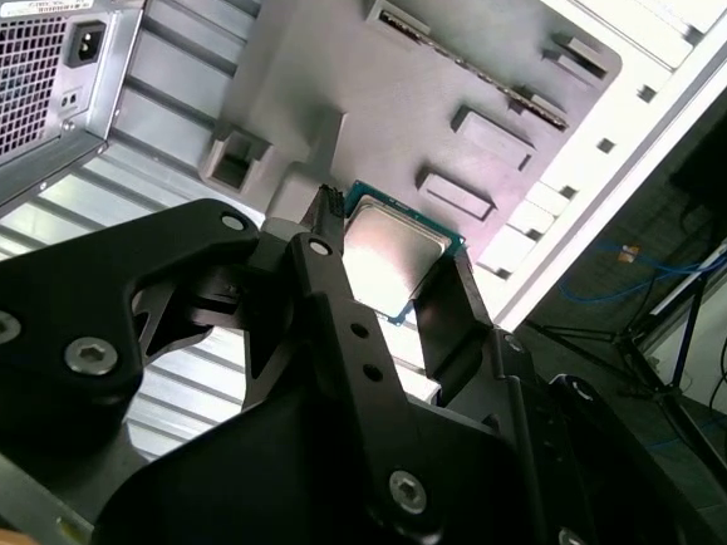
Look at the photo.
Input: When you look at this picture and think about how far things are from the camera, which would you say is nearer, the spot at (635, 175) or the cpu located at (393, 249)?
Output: cpu located at (393, 249)
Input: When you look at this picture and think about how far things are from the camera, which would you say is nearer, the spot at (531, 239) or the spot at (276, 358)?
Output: spot at (276, 358)
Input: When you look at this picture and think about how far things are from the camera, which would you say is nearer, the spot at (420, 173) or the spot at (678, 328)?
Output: spot at (420, 173)
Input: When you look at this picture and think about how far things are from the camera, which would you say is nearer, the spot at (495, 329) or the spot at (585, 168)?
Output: spot at (495, 329)
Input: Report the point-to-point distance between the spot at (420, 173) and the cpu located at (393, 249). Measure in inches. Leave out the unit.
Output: 8.4
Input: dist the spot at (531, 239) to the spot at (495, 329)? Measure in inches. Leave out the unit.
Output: 11.2
